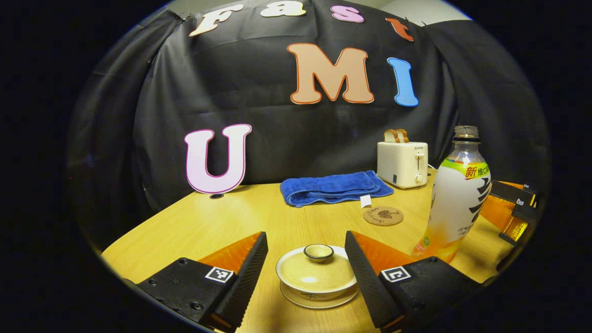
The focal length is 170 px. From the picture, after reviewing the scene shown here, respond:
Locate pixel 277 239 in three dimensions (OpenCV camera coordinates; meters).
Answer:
(-0.035, 0.151, 0.270)

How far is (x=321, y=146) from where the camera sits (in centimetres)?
61.1

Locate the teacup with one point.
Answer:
(316, 288)

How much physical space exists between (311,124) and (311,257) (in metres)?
0.542

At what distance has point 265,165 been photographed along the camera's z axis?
0.632 metres

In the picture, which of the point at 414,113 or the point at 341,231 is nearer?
the point at 341,231

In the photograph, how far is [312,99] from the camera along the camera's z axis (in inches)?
21.97

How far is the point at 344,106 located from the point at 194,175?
2.176ft

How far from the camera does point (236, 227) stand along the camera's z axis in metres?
0.316

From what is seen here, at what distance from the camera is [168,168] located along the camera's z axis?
1.725 feet

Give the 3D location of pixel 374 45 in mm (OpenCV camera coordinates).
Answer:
(353, -640, 487)

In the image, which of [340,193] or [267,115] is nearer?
[340,193]

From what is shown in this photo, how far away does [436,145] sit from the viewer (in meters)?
0.577

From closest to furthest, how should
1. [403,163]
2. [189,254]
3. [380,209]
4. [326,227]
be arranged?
1. [189,254]
2. [326,227]
3. [380,209]
4. [403,163]

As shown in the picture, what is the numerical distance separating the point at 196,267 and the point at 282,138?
572 millimetres

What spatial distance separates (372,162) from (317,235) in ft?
1.539

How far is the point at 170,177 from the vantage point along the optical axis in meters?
0.532

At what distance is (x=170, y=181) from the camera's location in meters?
0.534
